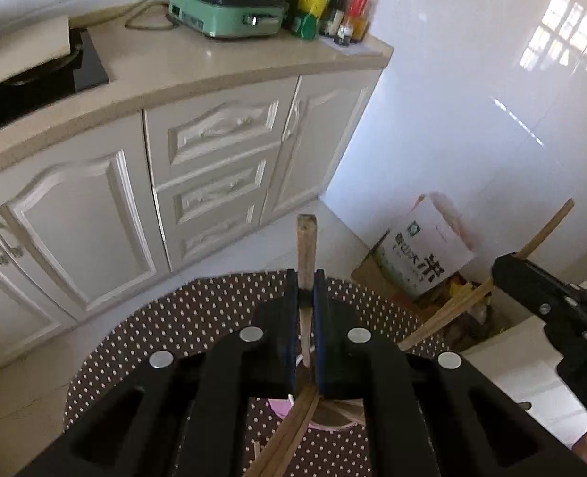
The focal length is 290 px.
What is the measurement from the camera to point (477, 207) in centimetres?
85.3

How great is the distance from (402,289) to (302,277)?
1.041 meters

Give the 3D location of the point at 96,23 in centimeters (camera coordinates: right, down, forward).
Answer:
(-60.7, -61.2, 53.7)

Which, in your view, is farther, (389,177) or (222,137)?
(389,177)

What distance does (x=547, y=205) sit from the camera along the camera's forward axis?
649 millimetres

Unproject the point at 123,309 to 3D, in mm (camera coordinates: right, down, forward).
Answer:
(-611, 270, 903)

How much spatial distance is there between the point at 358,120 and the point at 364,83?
196 millimetres

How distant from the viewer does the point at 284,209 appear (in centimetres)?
125.4

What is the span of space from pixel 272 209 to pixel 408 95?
26.72 inches

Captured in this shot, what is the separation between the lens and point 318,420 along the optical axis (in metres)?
0.204

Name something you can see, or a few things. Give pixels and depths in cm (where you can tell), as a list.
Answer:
- cream kitchen counter [218,61]: 52.6 cm
- cup [284,408]
- brown polka-dot table [190,321]: 32.5 cm
- wooden chopstick [306,245]
- green cooker [228,4]: 49.6 cm

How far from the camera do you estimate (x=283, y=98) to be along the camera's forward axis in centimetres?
68.1

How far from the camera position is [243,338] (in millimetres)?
80

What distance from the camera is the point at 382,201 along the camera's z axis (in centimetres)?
116.4

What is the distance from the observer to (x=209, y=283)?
0.358m

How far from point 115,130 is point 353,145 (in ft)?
3.051

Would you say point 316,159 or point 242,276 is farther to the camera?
point 316,159

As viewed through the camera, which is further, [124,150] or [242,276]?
[124,150]
